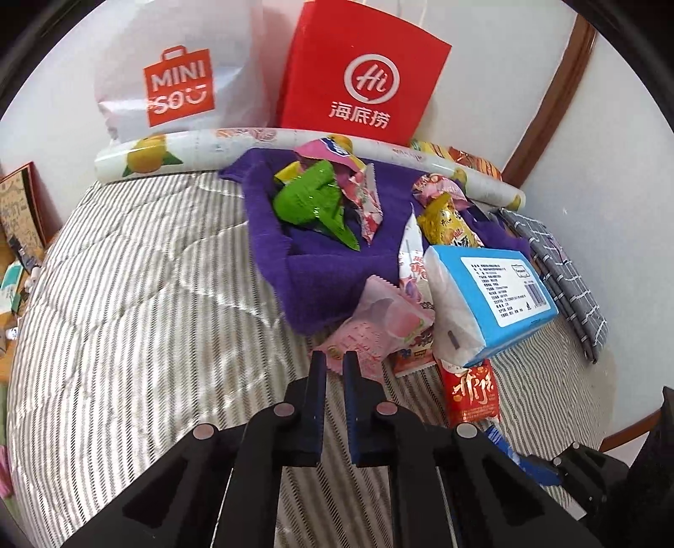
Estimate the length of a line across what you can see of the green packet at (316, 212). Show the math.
True size ~ 5.1 cm
Edges: (288, 222), (342, 204)
Apparent size = sqrt((342 - 288)**2 + (222 - 204)**2) = 57 px
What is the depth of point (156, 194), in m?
0.234
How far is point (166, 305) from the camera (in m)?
0.161
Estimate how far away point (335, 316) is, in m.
0.177
